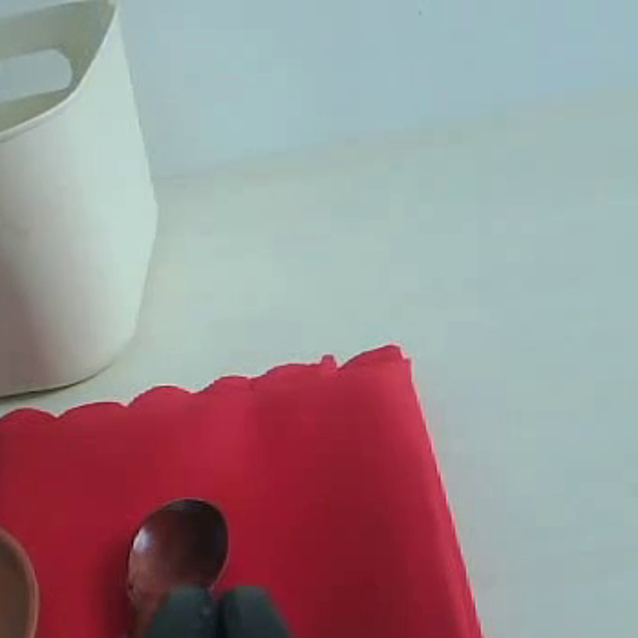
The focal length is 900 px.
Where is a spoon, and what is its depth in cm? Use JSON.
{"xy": [180, 549], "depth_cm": 35.7}
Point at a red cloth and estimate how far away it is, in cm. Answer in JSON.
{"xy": [313, 456], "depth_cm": 38.9}
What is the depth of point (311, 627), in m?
0.319
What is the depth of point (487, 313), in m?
0.459
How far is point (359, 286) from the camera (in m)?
0.507
